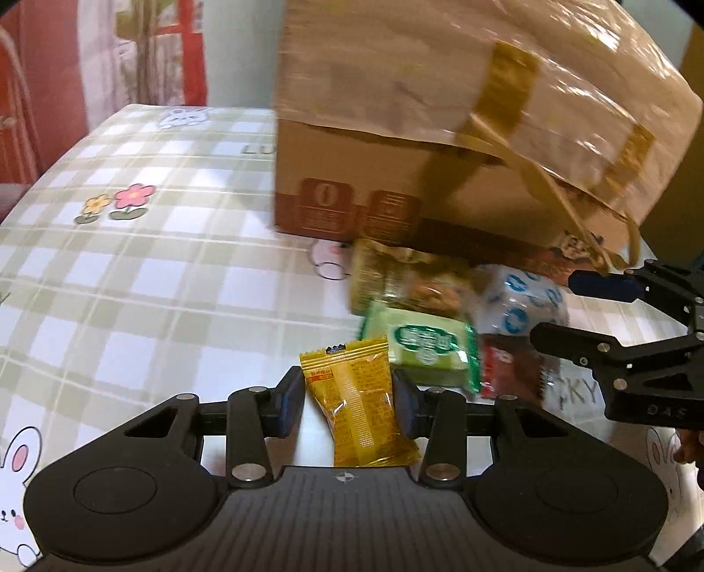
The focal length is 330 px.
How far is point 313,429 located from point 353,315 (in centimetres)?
7.6

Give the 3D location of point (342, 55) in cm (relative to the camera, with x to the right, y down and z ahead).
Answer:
(-0.2, -11.9, 13.1)

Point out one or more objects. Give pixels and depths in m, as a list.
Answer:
- green packet [423, 348]: 0.173 m
- golden nut packet [405, 281]: 0.210 m
- taped cardboard box [440, 109]: 0.148 m
- yellow packet [357, 418]: 0.137 m
- checked tablecloth [132, 285]: 0.186 m

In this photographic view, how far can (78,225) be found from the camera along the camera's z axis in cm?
20.9

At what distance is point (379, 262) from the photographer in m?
0.221

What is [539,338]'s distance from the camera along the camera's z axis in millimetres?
165

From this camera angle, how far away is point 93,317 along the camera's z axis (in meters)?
0.166

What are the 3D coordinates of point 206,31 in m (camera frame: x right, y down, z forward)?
(-0.423, -0.812, 0.688)

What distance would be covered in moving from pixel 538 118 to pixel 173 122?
1.330 feet

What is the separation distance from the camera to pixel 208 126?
1.108 feet

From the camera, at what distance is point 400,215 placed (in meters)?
0.210

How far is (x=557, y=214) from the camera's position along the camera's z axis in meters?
0.139

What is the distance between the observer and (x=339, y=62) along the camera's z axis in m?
0.134

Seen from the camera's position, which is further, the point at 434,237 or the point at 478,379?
the point at 434,237

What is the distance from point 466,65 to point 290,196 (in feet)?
0.441

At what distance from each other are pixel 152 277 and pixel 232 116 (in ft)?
0.913

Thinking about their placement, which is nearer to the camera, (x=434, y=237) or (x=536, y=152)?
(x=536, y=152)

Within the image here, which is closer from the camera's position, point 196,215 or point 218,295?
point 218,295
